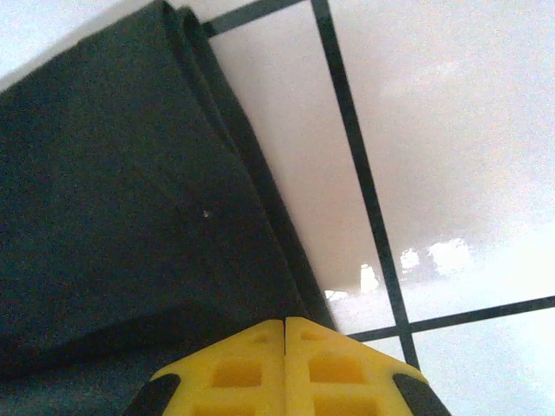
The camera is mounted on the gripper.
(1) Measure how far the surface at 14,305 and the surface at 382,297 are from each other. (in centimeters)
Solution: Around 13 cm
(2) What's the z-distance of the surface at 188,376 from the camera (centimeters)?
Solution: Around 6 cm
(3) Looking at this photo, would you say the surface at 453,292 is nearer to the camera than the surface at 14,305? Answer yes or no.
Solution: Yes
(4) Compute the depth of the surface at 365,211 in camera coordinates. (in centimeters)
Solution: Around 10 cm
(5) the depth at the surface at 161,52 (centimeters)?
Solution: Around 9 cm
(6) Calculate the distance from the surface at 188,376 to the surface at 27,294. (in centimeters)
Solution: Around 9 cm
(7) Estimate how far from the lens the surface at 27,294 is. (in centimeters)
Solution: Around 12 cm
